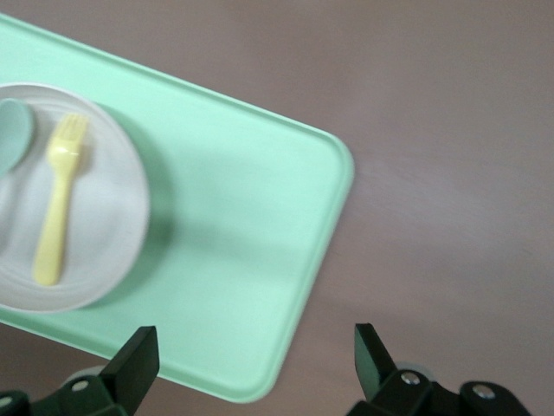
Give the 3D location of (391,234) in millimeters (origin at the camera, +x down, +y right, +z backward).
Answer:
(23, 102, -304)

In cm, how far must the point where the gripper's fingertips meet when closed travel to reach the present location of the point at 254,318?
15.6

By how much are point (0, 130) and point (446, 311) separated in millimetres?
429

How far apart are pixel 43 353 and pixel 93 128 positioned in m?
0.224

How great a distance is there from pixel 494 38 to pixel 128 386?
1.175ft

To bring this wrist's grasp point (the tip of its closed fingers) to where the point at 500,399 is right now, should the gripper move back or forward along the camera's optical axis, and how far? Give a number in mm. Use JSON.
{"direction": "back", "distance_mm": 72}

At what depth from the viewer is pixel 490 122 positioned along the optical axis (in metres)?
0.292

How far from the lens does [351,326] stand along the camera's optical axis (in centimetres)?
31.4

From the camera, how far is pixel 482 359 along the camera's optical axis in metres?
0.315

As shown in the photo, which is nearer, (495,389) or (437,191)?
(495,389)

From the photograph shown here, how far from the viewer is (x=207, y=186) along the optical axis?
0.993ft

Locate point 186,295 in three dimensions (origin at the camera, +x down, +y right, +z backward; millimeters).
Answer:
(81, -87, -313)

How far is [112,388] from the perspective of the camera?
0.365 ft

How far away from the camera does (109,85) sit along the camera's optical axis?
0.968 ft

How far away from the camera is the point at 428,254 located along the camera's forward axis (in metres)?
0.305

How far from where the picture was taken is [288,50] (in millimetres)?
289

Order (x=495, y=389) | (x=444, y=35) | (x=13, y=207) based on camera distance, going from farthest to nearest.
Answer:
(x=13, y=207) → (x=444, y=35) → (x=495, y=389)

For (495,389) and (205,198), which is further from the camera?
(205,198)

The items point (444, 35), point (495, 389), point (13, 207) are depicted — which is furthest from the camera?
point (13, 207)

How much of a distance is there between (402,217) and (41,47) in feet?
1.165

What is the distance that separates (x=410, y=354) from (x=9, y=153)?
1.338 ft

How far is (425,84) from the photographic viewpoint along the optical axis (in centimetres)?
28.9

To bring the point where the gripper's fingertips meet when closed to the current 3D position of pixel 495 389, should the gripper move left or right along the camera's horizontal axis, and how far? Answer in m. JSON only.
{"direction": "right", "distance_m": 0.073}

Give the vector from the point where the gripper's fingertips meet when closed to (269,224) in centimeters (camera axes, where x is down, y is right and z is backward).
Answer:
(-4.6, 0.2, -14.0)

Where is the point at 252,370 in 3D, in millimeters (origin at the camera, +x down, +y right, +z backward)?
(154, -26, -319)

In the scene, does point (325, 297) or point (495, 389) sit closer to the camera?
point (495, 389)

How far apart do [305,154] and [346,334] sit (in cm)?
17.2
